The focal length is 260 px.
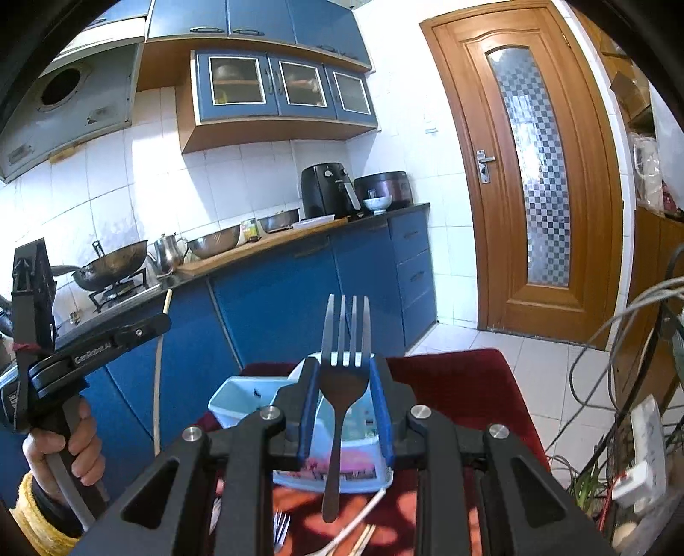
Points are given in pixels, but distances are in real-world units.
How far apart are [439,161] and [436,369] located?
1267 millimetres

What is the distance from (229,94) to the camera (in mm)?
748

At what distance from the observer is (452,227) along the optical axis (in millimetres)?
1382

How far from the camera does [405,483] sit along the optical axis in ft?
0.821

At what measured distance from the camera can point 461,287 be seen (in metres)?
1.490

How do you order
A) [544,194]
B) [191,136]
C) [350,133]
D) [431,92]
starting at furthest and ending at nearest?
[350,133], [431,92], [544,194], [191,136]

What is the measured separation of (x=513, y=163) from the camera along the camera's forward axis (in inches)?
38.55

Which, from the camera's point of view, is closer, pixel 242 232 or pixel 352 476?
pixel 352 476

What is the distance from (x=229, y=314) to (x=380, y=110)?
1483 mm

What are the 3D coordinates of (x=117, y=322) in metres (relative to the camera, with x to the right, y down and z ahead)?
(-0.567, 0.064, 0.478)

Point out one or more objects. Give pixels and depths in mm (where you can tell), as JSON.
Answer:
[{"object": "power strip", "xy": [641, 462]}, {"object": "wooden door", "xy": [535, 171], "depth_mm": 923}, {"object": "red cloth", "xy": [462, 385], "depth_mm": 388}, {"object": "light-blue utensil holder", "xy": [240, 398], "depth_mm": 297}, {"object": "wok", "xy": [111, 265]}, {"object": "metal fork", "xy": [342, 385], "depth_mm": 122}]

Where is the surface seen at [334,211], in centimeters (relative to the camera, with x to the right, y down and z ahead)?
(-4.1, -40.4, 118.5)

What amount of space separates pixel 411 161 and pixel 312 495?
5.241 feet

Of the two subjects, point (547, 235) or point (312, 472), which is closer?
point (312, 472)

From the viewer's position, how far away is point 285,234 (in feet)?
2.780

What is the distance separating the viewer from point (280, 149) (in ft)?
4.208

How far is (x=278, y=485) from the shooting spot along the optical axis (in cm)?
27.4

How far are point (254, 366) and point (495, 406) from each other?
1.714 feet
